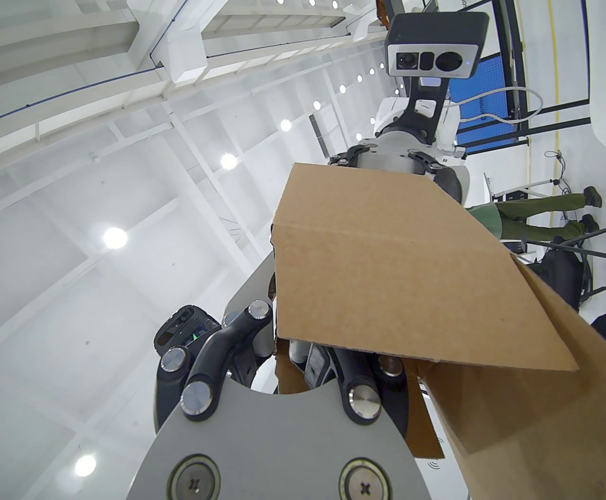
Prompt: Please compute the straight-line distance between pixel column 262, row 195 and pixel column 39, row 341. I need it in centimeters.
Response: 319.6

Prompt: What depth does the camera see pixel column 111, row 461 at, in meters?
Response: 2.677

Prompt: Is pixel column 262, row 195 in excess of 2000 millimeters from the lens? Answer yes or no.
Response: yes

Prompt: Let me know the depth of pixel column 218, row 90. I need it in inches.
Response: 132.4

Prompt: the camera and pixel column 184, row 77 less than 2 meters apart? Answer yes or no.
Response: no

